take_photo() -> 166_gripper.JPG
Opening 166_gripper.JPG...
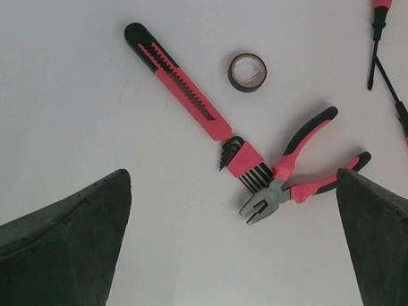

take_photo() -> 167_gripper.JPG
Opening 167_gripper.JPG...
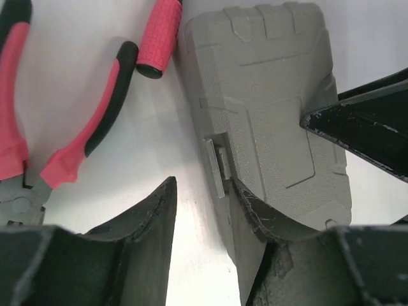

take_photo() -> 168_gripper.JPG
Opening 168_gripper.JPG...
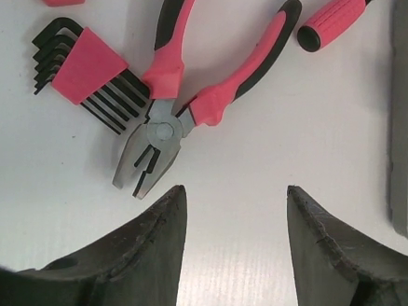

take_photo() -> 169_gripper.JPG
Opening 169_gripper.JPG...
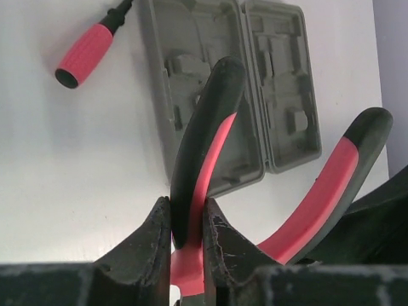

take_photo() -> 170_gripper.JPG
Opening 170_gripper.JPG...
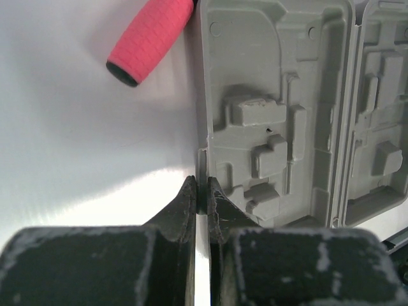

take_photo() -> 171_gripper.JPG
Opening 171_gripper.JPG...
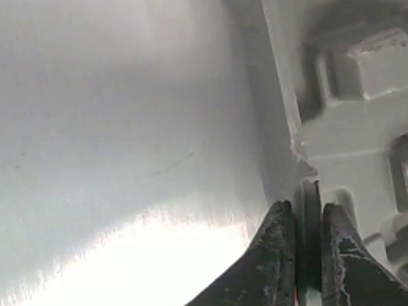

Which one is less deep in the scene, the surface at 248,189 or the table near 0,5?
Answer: That's the table near 0,5.
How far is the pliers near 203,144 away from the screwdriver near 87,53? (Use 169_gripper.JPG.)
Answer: I get 17.0 cm.
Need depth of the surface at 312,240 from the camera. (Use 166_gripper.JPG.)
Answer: About 36.4 cm from the camera.
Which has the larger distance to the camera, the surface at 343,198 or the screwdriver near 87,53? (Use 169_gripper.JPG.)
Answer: Farther: the screwdriver near 87,53
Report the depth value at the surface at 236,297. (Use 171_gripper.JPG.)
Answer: 9.1 cm or so.
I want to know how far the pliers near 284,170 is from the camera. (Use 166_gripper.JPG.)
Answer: Around 35.2 cm.
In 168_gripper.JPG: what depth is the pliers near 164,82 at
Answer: 19.3 cm from the camera.
